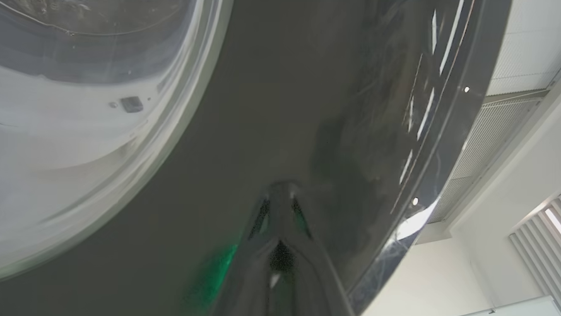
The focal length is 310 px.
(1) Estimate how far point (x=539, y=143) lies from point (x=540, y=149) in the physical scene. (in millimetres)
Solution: approx 40 millimetres
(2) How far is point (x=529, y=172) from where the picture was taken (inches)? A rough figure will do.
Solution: The camera is 78 inches from point (x=529, y=172).
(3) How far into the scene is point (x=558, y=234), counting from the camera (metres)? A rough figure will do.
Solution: It's 1.84 metres away.
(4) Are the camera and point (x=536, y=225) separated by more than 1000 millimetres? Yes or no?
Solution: yes
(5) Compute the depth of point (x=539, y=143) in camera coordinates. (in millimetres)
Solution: Estimated at 1894 millimetres.
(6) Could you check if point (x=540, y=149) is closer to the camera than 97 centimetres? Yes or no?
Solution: no
